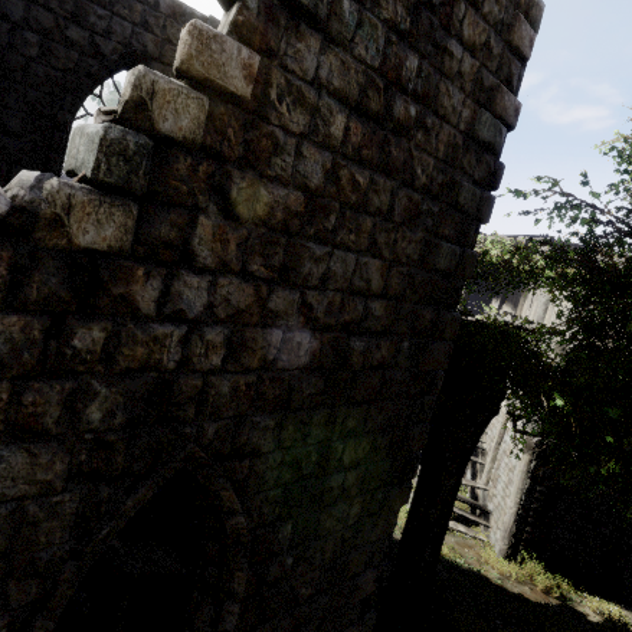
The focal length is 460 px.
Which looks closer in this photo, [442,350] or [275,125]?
[275,125]

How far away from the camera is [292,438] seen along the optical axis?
482 cm

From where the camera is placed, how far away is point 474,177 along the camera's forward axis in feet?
19.5

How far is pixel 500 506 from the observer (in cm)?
1578

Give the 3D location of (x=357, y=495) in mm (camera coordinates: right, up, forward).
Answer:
(484, -2195, 6096)

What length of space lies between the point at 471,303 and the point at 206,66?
71.3 feet

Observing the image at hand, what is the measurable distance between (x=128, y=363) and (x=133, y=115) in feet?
5.54

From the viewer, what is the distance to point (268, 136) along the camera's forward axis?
11.4 ft

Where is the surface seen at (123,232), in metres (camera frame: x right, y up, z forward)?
(-1.25, 0.54, 2.82)

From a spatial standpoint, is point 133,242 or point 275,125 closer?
point 133,242

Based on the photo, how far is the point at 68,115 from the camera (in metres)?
7.04

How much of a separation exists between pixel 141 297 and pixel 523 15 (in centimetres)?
583

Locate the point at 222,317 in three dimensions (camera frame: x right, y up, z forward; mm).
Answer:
(-763, -6, 3695)

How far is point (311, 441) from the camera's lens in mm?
5067

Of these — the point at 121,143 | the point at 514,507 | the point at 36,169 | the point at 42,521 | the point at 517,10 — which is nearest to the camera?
the point at 121,143

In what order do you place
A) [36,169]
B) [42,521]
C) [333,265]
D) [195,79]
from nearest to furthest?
[195,79] → [42,521] → [333,265] → [36,169]

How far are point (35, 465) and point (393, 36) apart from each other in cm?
456

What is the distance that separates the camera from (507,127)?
6146 millimetres

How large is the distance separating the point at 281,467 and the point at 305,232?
2385 millimetres

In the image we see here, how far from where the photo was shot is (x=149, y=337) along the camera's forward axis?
327 cm

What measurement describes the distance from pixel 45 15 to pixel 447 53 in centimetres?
615

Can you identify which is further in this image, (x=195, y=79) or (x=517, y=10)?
(x=517, y=10)

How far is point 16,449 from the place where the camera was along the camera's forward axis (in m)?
2.83
